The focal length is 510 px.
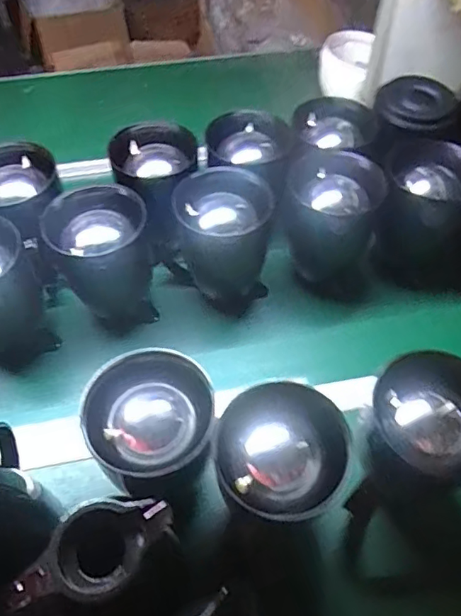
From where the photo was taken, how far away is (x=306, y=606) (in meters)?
0.561

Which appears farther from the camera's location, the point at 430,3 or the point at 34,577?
the point at 430,3

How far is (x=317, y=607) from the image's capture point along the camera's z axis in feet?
1.838

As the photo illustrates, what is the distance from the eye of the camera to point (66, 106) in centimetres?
105.6

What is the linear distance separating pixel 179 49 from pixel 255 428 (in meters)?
1.233

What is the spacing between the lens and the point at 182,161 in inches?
29.37

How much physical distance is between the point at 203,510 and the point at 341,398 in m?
0.240

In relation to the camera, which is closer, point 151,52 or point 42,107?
point 42,107

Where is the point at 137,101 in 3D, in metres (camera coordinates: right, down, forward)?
(-0.197, -0.437, 1.075)

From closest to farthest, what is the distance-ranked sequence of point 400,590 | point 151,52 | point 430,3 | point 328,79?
point 400,590 < point 430,3 < point 328,79 < point 151,52

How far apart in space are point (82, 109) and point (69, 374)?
24.55 inches

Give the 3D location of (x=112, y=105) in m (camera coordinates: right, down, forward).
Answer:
(-0.251, -0.428, 1.075)

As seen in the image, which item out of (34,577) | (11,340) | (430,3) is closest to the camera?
(34,577)

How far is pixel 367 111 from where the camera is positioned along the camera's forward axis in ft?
2.566

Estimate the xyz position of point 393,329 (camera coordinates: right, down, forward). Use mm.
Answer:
(247, 33, 772)

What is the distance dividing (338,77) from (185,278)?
1.712ft

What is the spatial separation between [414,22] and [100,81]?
59.1 cm

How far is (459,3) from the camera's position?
686 millimetres

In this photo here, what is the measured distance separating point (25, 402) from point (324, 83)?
78.9 cm

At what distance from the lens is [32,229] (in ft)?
2.219

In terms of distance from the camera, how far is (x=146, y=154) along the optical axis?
74.0 cm

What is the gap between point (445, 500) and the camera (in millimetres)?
606

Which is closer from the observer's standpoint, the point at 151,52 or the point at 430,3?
the point at 430,3
